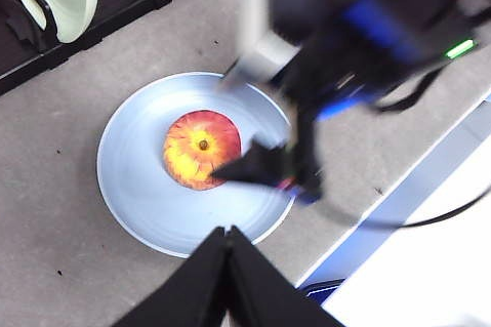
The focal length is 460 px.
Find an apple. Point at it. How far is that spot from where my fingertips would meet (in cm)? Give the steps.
Where the fingertips would meet: at (229, 259), depth: about 12.3 cm
Apple: at (203, 140), depth: about 43.8 cm
Forward = object depth - fingertip depth = 43.8 - 12.3 = 31.5 cm
Right of the fingertips: about -2.2 cm
Down from the fingertips: about -3.6 cm
Distance = sqrt(forward^2 + right^2 + down^2) = sqrt(31.5^2 + (-2.2)^2 + (-3.6)^2) = 31.8 cm
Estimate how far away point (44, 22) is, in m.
0.514
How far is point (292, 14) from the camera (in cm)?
25.7
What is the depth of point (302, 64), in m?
0.283
